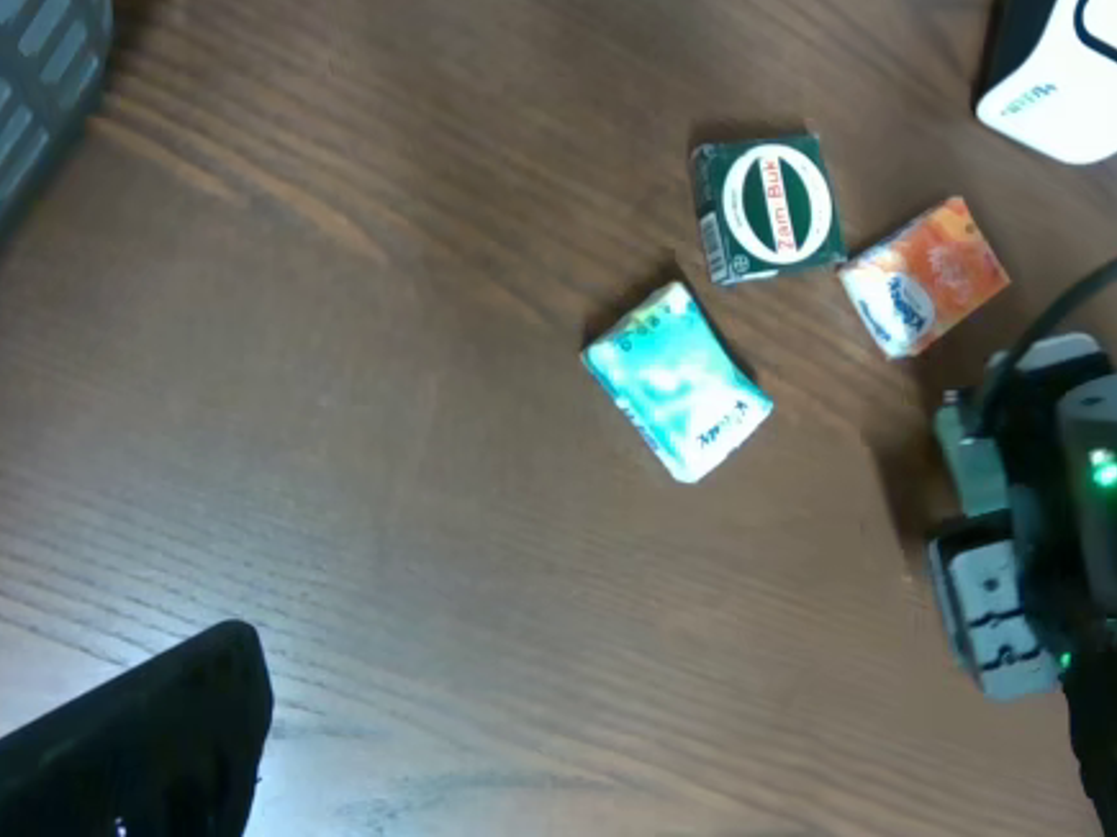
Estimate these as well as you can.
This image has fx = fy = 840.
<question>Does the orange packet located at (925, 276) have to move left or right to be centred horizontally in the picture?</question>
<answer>left</answer>
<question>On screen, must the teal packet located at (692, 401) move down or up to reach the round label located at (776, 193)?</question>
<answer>up</answer>
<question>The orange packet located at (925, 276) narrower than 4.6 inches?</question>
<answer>yes</answer>
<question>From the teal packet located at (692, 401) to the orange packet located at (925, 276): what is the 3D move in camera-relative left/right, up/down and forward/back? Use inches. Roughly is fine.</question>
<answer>right: 5 inches; up: 2 inches; forward: 2 inches</answer>
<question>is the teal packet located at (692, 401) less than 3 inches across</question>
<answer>yes</answer>
